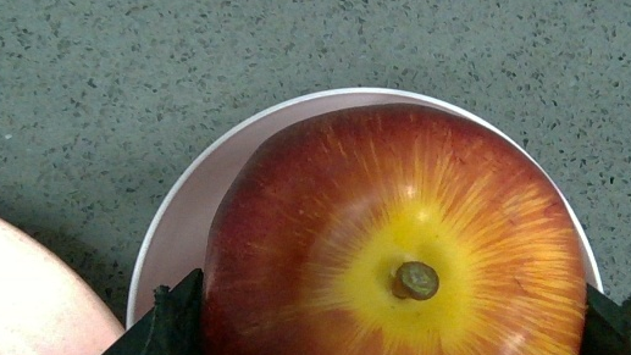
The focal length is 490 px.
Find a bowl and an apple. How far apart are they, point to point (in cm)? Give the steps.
Bowl: at (172, 249), depth ≈ 12.3 cm
Apple: at (392, 315), depth ≈ 7.6 cm
Offset in the image plane ≈ 5.0 cm
Depth offset = 12.3 - 7.6 = 4.7 cm
Straight-line distance = sqrt(offset in the image plane^2 + depth offset^2) = sqrt(5.0^2 + 4.7^2) = 6.9 cm
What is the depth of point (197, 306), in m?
0.087
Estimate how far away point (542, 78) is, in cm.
19.3
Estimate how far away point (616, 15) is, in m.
0.205
